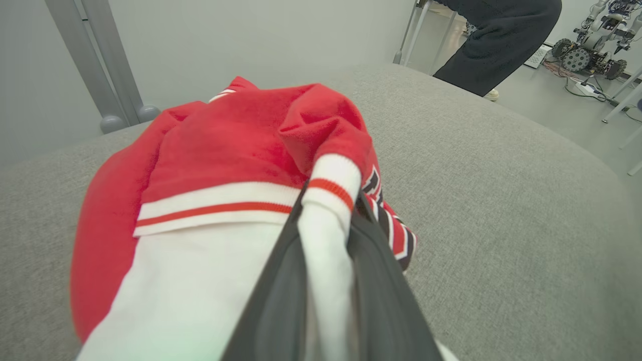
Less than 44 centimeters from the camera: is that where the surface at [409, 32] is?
no

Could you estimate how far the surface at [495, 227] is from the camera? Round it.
about 20 centimeters

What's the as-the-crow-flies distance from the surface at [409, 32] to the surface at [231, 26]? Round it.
about 77 centimeters

